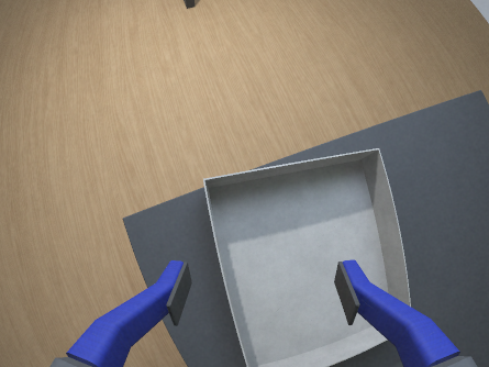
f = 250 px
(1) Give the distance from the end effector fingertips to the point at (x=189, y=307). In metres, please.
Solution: approximately 0.284 m
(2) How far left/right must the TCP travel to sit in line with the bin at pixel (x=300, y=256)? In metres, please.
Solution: right 0.059 m
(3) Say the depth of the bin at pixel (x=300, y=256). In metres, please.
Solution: approximately 0.369 m
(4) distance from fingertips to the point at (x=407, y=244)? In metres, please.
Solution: approximately 0.405 m
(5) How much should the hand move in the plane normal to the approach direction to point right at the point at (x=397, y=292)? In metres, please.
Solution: right 0.232 m, then down 0.216 m
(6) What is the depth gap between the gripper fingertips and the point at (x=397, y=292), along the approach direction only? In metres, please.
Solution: approximately 0.172 m
